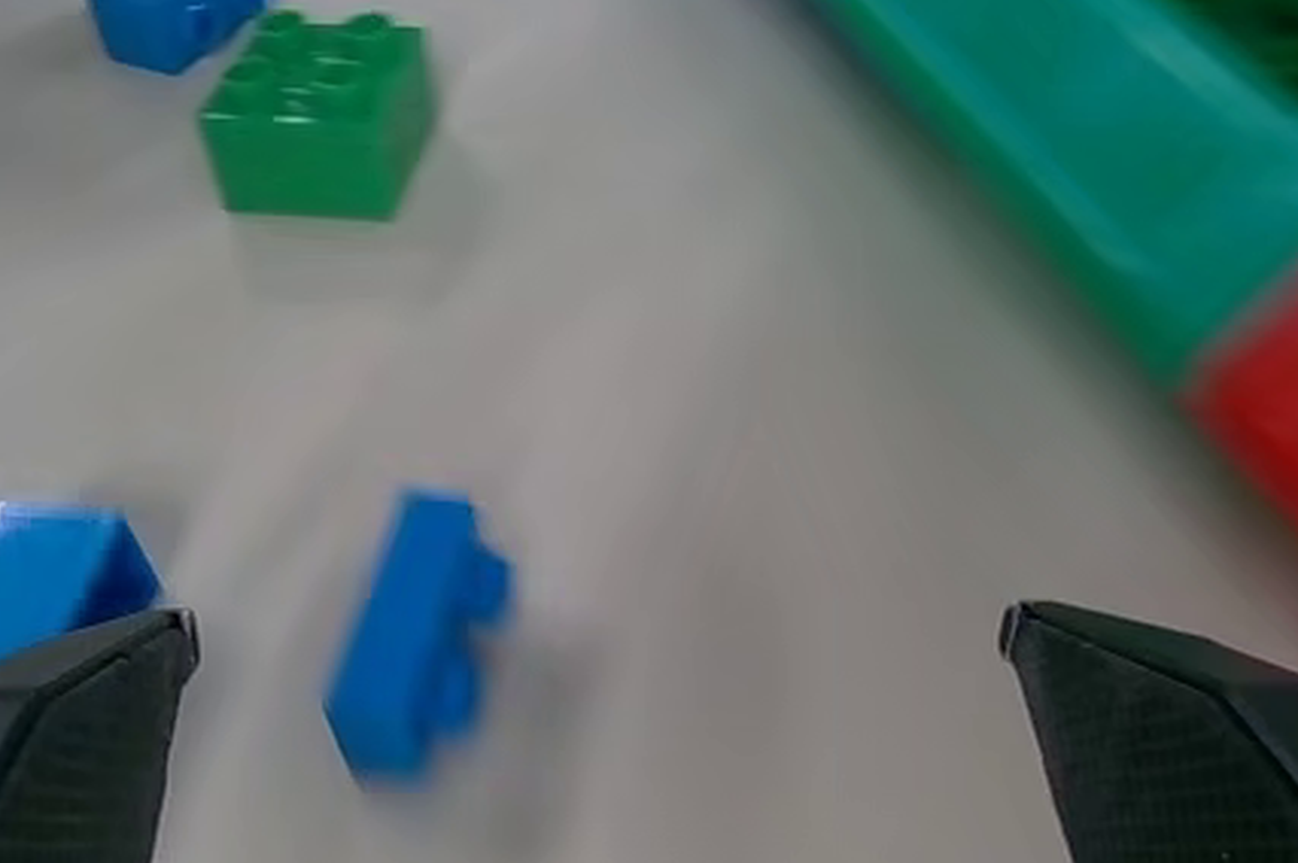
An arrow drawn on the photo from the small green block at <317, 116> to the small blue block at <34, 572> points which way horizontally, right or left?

left

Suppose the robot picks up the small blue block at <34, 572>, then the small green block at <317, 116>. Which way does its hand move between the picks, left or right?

right

